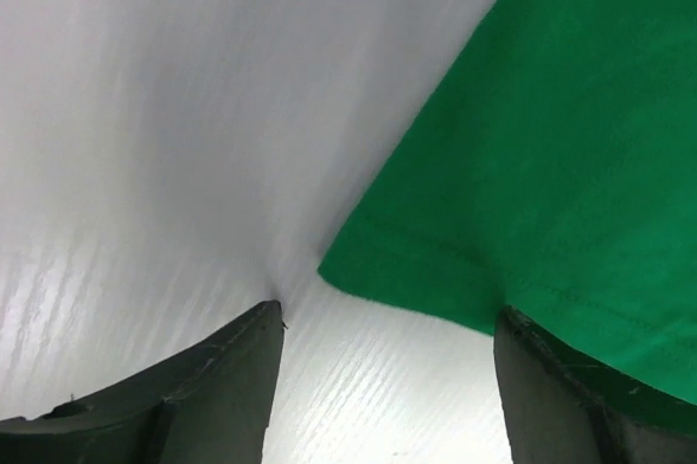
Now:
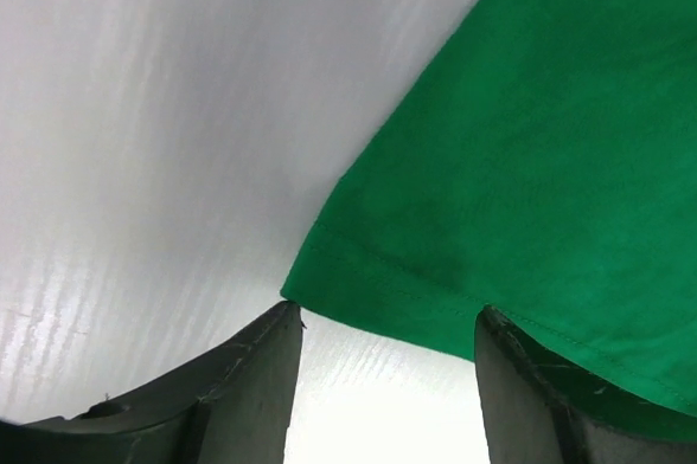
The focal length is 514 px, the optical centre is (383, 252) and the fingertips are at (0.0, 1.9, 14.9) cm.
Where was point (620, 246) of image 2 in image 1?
out of view
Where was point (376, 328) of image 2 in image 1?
[425, 311]
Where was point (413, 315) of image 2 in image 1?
[465, 299]
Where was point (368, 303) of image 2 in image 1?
[414, 288]
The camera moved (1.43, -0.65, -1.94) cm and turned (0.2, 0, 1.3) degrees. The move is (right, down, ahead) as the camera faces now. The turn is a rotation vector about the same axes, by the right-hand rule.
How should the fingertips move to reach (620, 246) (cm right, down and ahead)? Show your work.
Same point in image 1: out of view, so can't triangulate
Depth by eye ≈ 16.0 cm
Right of the camera = (x - centre x) · depth / focal length = (620 - 383) · 16.0 / 514 = 7.4 cm
Down from the camera = (y - centre y) · depth / focal length = (246 - 252) · 16.0 / 514 = -0.2 cm
From the fingertips = (right, down, depth) - fingertips = (7.4, -0.2, 16.0) - (0.0, 1.9, 14.9) = (7.4, -2.1, 1.1) cm
Between the fingers? no
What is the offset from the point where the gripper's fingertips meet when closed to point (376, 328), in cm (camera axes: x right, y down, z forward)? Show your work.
Same point in image 1: (425, 311)
Lens distortion: small
Without the rotation = (425, 311) rotated by (-0.2, 0, -1.3) degrees = (426, 312)
Parallax in x = 426 - 376 = 50 px
Pixels from centre = 426 - 383 = 43 px
Depth = (focal length · move right - pixels from centre · move ahead) / parallax = (514 · 1.43 - 43 · (-1.94)) / 50 = (735.02 - (-83.42)) / 50 = 818.44 / 50 = 16.4 cm
Right of the camera = (x - centre x) · depth / focal length = (376 - 383) · 16.4 / 514 = -0.2 cm
Down from the camera = (y - centre y) · depth / focal length = (328 - 252) · 16.4 / 514 = 2.4 cm
From the fingertips = (right, down, depth) - fingertips = (-0.2, 2.4, 16.4) - (0.0, 1.9, 14.9) = (-0.2, 0.5, 1.5) cm
Between the fingers? maybe
